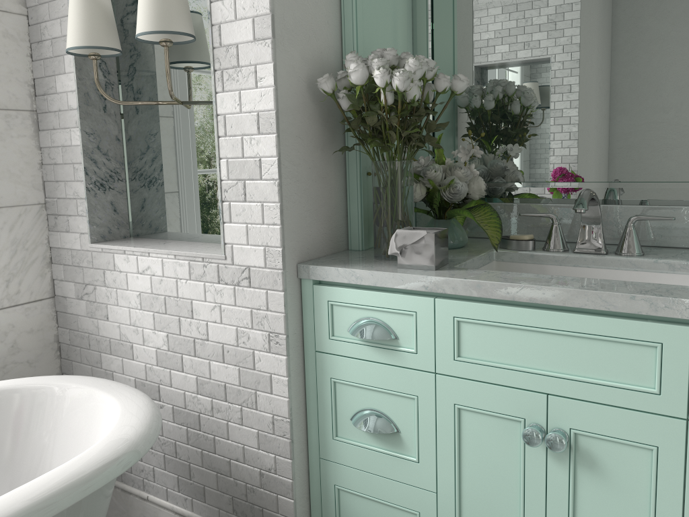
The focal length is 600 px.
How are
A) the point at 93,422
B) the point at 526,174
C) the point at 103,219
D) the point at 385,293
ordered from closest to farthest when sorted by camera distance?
1. the point at 385,293
2. the point at 93,422
3. the point at 526,174
4. the point at 103,219

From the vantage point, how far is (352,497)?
185 centimetres

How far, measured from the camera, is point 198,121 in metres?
2.14

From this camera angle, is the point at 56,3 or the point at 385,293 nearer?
the point at 385,293

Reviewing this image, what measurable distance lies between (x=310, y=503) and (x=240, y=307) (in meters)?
0.69

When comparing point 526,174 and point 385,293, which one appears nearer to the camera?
point 385,293

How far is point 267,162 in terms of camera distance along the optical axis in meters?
1.76

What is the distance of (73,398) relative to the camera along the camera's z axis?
1.92 meters

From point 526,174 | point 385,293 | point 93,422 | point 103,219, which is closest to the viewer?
point 385,293

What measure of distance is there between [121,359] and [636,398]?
5.80ft

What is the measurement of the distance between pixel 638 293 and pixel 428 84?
86cm

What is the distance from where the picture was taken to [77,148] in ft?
7.37

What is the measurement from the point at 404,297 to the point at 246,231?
1.76 ft

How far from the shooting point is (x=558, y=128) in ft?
6.76

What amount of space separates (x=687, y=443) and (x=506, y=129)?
120 centimetres

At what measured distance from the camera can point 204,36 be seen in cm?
207

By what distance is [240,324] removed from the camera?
6.24 feet

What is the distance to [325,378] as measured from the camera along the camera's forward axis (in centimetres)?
184

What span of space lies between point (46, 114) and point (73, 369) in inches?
40.6

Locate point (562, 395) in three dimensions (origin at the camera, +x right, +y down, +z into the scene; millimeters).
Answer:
(529, 394, 1450)

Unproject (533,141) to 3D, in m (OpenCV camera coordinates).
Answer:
(0.67, -0.32, 2.11)

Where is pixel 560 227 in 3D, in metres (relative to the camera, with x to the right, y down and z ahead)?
(0.70, -0.02, 1.92)

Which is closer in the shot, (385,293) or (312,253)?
(385,293)
